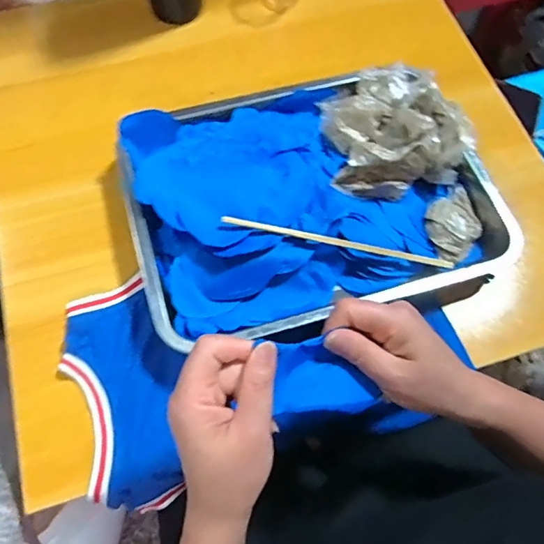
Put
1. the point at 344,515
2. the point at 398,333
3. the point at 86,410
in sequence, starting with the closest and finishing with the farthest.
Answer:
1. the point at 398,333
2. the point at 344,515
3. the point at 86,410

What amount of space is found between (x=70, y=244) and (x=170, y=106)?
0.674 feet

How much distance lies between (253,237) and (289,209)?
0.045 m

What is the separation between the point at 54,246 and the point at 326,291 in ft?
0.928

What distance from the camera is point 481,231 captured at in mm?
509

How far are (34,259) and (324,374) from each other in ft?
1.091

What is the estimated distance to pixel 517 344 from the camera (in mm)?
499

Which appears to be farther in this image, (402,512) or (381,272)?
(381,272)

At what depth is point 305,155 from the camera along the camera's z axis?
49.4 centimetres

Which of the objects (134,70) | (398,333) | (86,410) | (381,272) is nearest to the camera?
(398,333)

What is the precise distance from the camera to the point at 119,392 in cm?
44.0

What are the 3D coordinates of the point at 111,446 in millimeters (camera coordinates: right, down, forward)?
(-142, 155, 427)

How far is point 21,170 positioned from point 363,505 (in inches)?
18.88

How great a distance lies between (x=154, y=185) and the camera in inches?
18.26

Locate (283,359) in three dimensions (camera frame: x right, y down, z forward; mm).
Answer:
(7, 56, 307)

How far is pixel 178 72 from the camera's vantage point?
58.3 cm

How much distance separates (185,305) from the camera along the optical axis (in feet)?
1.426

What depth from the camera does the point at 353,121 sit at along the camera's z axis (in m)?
0.510

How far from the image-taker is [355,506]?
1.257ft

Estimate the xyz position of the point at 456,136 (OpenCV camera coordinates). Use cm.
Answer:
(19.4, -14.3, 50.9)

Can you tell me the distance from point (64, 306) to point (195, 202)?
16.6cm

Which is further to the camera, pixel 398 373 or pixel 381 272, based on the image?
pixel 381 272

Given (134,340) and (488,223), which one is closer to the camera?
(134,340)
